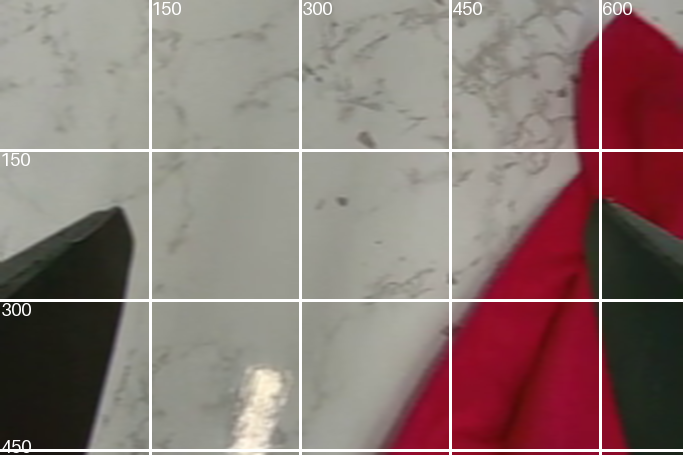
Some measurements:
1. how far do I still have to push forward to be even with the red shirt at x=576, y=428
The forward distance from the fingertips along the gripper's axis to the red shirt at x=576, y=428 is 5 cm.
